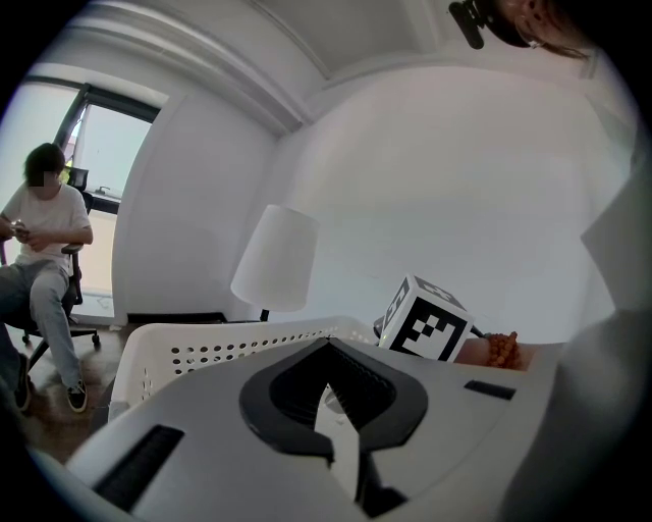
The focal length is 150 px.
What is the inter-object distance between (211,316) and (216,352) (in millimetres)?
1675

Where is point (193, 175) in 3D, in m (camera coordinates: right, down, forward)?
(-1.047, -0.672, 0.882)

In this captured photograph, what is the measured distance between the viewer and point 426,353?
0.338 ft

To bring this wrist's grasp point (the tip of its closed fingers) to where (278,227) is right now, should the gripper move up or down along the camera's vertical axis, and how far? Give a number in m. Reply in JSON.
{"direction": "up", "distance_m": 0.109}

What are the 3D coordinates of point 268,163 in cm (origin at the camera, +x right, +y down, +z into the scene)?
(-56.1, -93.9, 127.5)

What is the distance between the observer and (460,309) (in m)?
0.099

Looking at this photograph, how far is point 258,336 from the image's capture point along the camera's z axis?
0.180m

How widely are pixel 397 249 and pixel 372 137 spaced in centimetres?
63.5

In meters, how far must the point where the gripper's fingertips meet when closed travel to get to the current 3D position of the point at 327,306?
0.627

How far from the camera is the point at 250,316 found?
3.725 feet

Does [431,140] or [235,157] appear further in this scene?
[235,157]

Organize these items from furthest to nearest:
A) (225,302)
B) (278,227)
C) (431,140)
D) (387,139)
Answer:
1. (225,302)
2. (387,139)
3. (431,140)
4. (278,227)

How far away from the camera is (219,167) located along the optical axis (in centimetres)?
101.1

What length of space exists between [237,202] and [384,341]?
1543 mm

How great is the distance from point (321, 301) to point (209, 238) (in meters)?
1.157

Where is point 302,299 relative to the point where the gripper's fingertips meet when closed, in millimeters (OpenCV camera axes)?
(-56, 18, 177)

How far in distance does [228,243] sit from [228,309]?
0.682 m

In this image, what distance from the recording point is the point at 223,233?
48.79 inches

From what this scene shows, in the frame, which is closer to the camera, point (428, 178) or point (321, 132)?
point (428, 178)

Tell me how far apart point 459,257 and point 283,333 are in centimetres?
58.1

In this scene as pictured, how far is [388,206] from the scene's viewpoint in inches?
23.80

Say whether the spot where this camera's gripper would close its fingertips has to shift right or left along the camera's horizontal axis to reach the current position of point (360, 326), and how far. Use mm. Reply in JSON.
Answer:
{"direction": "right", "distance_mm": 62}

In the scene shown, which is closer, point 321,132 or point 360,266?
point 360,266

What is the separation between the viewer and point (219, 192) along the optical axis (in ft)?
3.576

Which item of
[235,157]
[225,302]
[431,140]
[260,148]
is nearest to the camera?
[431,140]

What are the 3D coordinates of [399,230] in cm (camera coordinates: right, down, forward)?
(28.7, -12.2, 56.9)

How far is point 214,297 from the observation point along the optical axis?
4.352ft
